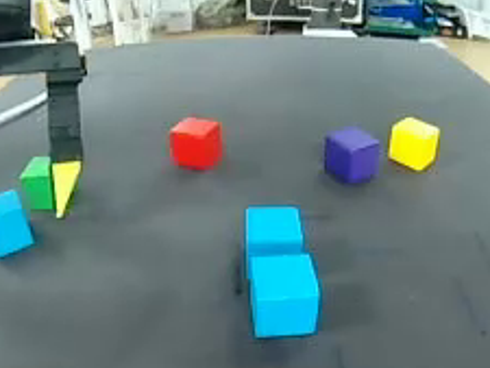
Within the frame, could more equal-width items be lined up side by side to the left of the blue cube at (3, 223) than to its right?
No

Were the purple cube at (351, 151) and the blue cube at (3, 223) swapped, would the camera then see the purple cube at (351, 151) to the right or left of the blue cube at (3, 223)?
Left

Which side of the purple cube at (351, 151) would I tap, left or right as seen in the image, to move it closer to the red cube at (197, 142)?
Right

